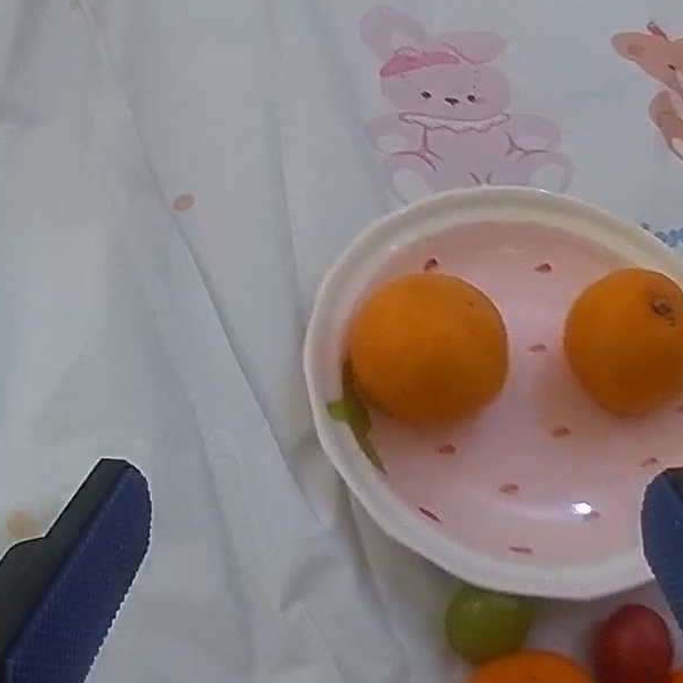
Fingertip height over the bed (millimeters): 128
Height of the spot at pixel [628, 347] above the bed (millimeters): 28
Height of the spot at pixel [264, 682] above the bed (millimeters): 0
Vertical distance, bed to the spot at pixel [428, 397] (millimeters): 20
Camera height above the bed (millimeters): 254
